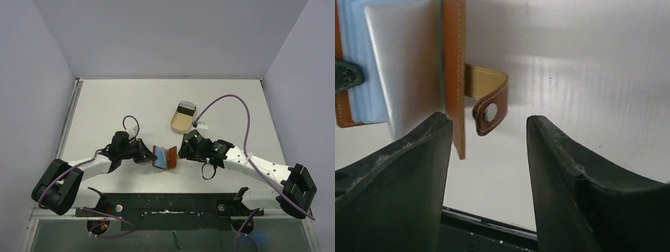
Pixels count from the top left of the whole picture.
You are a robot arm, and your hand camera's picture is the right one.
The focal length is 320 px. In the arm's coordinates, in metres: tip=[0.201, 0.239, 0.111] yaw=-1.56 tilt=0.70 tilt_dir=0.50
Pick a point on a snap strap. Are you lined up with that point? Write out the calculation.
Snap strap: pixel (488, 104)
Where the gripper would land if lowered straight down: (539, 74)
Error right in the picture ~ -0.019 m
Error up in the picture ~ -0.008 m
Picture right, in the arm's axes = (cos(yaw), sin(yaw)) = (cos(-1.56), sin(-1.56)) = (0.011, -1.000)
Picture up, in the arm's axes = (-sin(yaw), cos(yaw)) = (1.000, 0.011)
Move = error right * picture right + error up * picture up = -0.019 * (0.011, -1.000) + (-0.008) * (1.000, 0.011) = (-0.008, 0.019) m
Goal = tip + move = (0.201, 0.239) + (-0.008, 0.019) = (0.193, 0.258) m
Distance to move = sqrt((-0.008)**2 + 0.019**2) = 0.021 m
Lined up (within 0.02 m)? 0.021 >= 0.02, so no
